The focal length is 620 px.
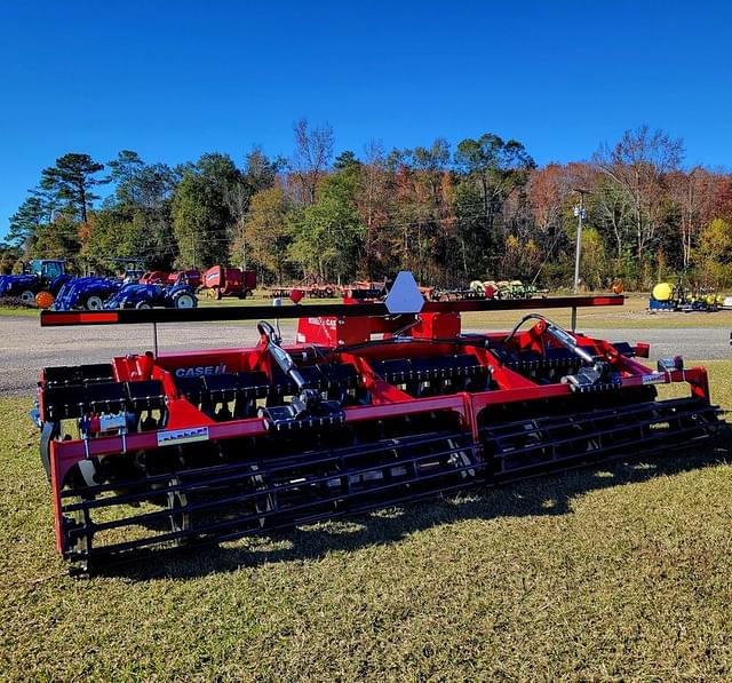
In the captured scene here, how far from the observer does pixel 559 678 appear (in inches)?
89.9

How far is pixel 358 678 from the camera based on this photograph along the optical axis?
2.29 meters

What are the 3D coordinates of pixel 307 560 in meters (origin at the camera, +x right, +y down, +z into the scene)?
(-0.31, 1.14, 3.22)

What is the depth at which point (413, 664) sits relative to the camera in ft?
7.75

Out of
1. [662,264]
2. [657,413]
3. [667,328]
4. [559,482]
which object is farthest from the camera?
[662,264]

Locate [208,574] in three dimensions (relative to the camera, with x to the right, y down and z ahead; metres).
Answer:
(-0.78, 1.16, 3.06)

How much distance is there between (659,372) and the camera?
499cm

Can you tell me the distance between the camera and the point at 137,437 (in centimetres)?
321

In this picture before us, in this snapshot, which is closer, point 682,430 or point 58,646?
point 58,646

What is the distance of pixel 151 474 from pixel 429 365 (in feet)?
7.18

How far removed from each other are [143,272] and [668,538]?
1556 inches

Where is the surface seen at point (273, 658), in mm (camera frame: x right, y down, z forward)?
(-359, 1236, 2406)

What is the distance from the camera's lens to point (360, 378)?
448 cm

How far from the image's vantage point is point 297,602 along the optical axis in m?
2.81

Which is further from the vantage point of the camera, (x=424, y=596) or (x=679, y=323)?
(x=679, y=323)

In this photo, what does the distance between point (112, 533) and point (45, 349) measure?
11459 millimetres

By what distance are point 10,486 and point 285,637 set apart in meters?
2.95

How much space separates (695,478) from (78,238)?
82737mm

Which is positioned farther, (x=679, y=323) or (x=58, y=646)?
(x=679, y=323)

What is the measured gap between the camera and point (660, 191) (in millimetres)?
52812

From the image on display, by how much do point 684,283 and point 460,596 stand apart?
4788 centimetres

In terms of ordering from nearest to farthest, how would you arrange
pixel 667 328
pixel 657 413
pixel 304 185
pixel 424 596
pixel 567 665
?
pixel 567 665 → pixel 424 596 → pixel 657 413 → pixel 667 328 → pixel 304 185

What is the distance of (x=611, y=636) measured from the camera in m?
2.53
